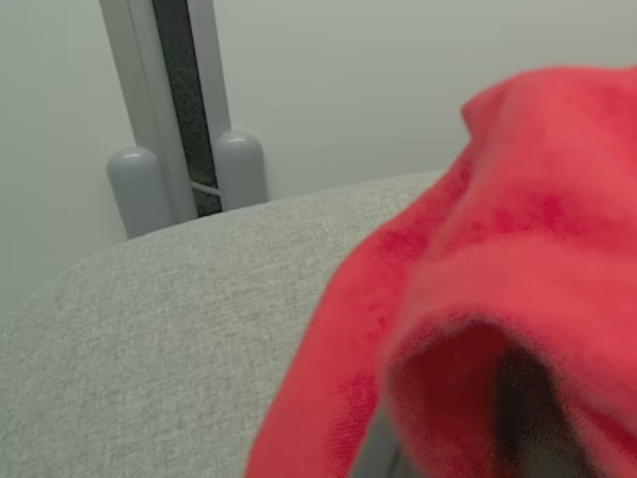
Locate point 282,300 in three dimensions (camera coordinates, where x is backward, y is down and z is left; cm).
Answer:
(-25.3, 2.2, 1.2)

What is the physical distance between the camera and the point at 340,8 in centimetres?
53.9

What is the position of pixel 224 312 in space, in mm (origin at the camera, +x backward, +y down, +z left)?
(-254, 26, 33)

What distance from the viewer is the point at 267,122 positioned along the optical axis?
0.589 m

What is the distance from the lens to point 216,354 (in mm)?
235

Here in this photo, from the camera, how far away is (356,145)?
24.52 inches

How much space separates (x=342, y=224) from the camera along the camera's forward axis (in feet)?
0.973

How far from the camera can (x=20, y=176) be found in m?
0.570

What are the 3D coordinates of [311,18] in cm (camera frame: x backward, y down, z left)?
(-54.0, -17.6, 0.6)

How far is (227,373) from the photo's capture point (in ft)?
0.745

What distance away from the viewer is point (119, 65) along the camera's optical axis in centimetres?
53.6

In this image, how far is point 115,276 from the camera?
29.4 cm
